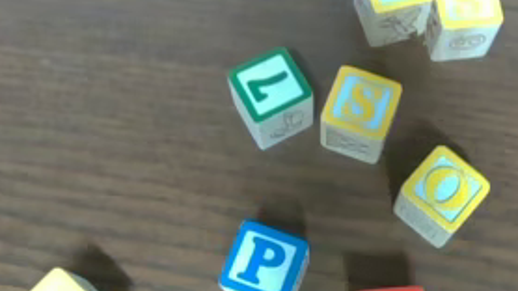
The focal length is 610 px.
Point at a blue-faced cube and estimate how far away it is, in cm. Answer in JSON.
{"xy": [261, 277], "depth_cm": 25.0}
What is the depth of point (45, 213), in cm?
28.6
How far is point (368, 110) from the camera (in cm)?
27.0
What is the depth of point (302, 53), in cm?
31.0
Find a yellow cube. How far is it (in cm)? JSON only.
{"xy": [366, 94], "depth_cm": 27.2}
